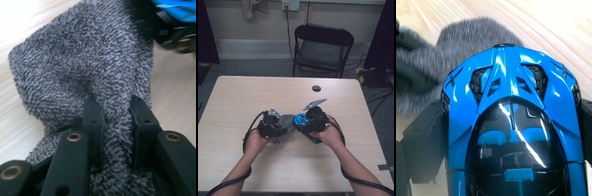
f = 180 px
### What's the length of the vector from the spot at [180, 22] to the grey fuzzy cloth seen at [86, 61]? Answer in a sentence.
Taking depth into account, the spot at [180, 22] and the grey fuzzy cloth seen at [86, 61] are 5 cm apart.

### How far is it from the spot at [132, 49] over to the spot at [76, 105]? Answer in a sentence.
The distance of the spot at [132, 49] from the spot at [76, 105] is about 4 cm.

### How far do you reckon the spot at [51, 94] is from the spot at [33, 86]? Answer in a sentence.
The direct distance between the spot at [51, 94] and the spot at [33, 86] works out to 1 cm.

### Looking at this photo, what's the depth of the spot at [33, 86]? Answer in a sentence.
The spot at [33, 86] appears at a camera distance of 9 cm.

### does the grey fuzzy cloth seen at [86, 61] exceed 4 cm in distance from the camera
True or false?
true

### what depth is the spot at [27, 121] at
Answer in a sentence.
Seen from the camera, the spot at [27, 121] lies at a depth of 15 cm.

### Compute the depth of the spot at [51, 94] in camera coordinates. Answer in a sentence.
Relative to the camera, the spot at [51, 94] sits at a depth of 9 cm.

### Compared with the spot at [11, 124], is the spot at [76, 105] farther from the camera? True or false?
false

